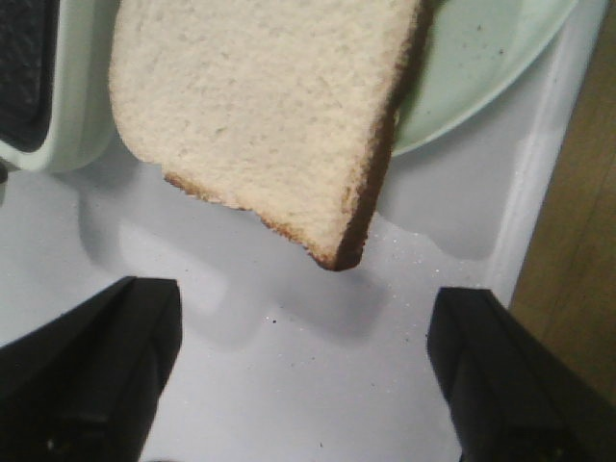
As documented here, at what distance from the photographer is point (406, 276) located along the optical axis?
187 mm

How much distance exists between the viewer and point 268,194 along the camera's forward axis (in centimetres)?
17.1

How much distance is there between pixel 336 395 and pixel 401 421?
31mm

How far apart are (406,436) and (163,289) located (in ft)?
0.441

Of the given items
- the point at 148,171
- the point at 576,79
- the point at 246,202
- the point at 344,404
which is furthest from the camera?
the point at 148,171

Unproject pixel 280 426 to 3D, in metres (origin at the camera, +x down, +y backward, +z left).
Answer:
(0.105, -0.233, 0.014)

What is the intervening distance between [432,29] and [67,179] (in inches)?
10.52

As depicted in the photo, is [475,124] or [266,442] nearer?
[475,124]

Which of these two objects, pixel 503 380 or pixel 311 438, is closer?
pixel 503 380

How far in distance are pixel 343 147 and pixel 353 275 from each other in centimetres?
7.2

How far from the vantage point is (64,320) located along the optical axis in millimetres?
88

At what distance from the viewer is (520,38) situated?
0.149 meters

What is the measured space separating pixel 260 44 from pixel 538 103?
9.6 cm

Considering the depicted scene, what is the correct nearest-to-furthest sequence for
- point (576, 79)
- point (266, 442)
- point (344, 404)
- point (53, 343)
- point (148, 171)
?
point (53, 343) < point (576, 79) < point (344, 404) < point (266, 442) < point (148, 171)

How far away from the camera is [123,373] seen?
0.259 ft

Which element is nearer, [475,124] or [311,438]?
[475,124]

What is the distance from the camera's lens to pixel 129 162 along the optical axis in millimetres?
286

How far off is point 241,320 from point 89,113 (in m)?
0.126

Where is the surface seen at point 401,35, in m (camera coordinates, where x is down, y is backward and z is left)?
(-0.049, -0.133, -0.026)

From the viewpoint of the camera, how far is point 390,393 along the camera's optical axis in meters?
0.196

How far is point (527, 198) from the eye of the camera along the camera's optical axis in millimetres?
160

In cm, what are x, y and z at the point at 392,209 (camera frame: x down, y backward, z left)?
(-0.1, -18.8, -3.3)

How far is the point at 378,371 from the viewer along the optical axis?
0.651 ft
